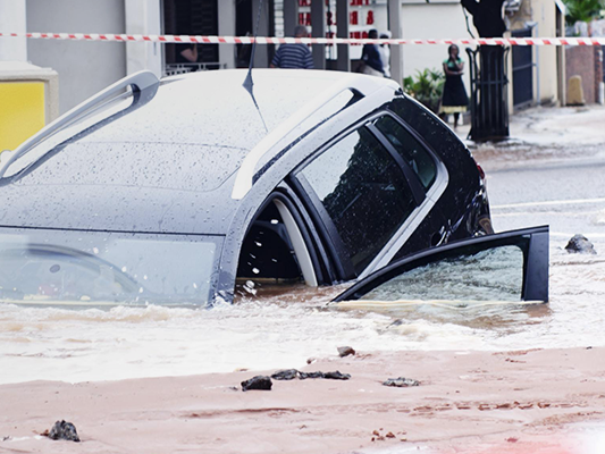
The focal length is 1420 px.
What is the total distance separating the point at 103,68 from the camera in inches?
818

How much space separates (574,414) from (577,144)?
1729cm

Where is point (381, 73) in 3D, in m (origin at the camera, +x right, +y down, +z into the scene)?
(1.32, -2.57, 23.78)

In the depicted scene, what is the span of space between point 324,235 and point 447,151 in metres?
1.34

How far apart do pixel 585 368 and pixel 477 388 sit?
0.52 m

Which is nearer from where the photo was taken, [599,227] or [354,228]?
[354,228]

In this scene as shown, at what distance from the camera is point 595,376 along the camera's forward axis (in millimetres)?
4292

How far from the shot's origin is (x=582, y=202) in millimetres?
11545

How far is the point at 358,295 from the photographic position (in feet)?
18.4

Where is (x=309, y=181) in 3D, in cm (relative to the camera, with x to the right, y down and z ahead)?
(3, -19, 575)

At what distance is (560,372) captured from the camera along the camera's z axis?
4.37 metres

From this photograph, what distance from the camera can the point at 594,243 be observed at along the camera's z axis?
8.65 meters

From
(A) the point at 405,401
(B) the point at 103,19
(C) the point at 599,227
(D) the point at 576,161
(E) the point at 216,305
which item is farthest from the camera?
(B) the point at 103,19

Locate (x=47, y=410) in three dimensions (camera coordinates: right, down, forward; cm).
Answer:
(-70, 50, 385)

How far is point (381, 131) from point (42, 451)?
3485 millimetres

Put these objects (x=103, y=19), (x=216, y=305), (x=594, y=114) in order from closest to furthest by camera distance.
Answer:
(x=216, y=305)
(x=103, y=19)
(x=594, y=114)

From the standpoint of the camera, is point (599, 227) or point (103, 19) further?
point (103, 19)

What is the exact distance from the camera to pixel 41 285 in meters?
5.45

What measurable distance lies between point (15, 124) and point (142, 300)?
5.68 meters

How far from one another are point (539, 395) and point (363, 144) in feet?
8.02

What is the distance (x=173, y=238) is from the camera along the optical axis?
5.46m

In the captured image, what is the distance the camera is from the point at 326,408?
3788mm

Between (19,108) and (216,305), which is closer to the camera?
(216,305)
